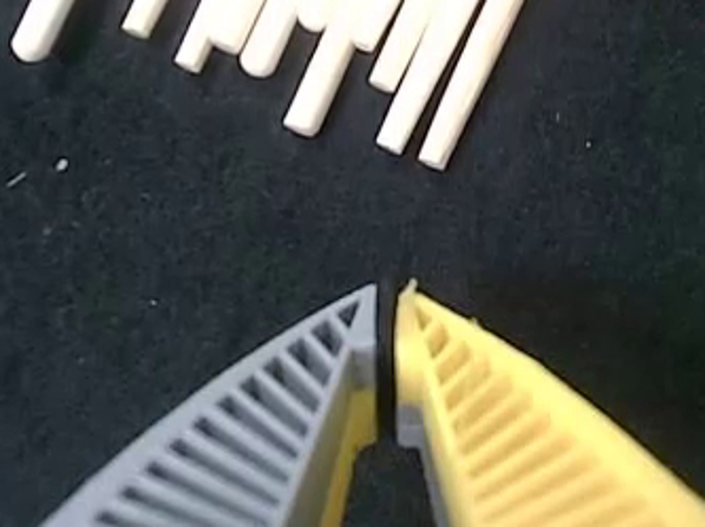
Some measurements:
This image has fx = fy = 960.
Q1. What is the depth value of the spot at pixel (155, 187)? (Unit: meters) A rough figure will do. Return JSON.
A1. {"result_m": 0.16}

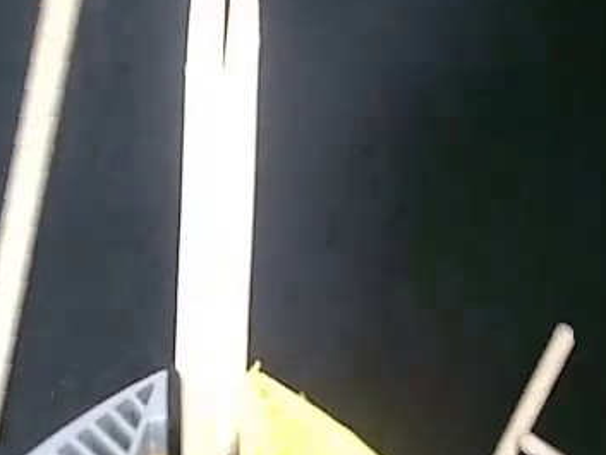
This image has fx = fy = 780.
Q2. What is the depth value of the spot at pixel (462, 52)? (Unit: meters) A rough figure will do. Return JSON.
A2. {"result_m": 0.28}

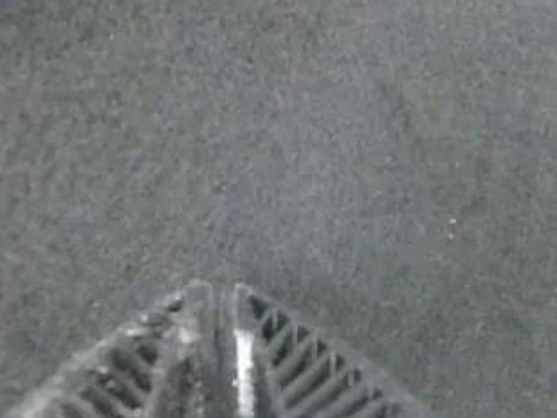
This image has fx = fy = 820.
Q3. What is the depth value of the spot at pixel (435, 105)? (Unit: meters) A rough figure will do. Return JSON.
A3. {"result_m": 0.18}

